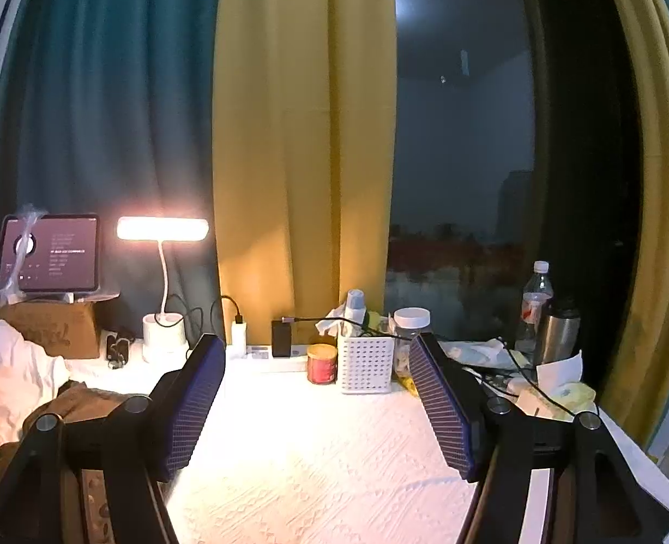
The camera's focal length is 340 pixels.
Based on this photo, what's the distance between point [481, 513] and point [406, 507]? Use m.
0.380 m.
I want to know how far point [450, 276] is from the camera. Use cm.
93.5 cm.
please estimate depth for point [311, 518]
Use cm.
31.7 cm.
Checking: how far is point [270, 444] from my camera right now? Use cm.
44.1 cm.
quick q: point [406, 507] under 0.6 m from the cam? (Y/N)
Y.
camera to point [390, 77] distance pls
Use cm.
47.9 cm.
